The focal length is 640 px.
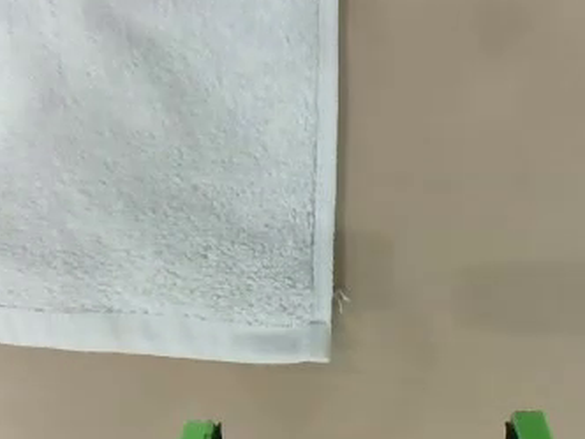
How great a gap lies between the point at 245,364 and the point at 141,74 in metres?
0.118

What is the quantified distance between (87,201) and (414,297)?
0.431ft

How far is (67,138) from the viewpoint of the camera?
237 millimetres

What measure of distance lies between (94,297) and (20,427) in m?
0.081

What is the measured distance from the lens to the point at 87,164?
23.8 cm

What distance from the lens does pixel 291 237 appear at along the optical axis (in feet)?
0.775

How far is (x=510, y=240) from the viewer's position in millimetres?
228

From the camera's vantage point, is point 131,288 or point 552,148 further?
point 131,288

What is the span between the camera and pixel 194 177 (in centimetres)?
23.5

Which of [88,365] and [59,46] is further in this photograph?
[88,365]

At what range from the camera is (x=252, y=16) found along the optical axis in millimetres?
221

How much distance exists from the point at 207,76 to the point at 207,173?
0.116 ft

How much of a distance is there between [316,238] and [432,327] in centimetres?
5.6

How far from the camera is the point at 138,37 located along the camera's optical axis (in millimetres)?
226

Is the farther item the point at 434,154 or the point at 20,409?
the point at 20,409

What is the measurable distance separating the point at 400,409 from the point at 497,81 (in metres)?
0.133

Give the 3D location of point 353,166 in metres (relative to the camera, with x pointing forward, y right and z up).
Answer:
(0.228, 0.022, 0.019)

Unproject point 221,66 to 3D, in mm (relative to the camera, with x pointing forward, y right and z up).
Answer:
(226, -26, 55)

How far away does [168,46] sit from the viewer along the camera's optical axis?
226 millimetres

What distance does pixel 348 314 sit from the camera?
24.0 centimetres

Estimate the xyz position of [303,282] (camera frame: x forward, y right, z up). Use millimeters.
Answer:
(239, 4, -24)
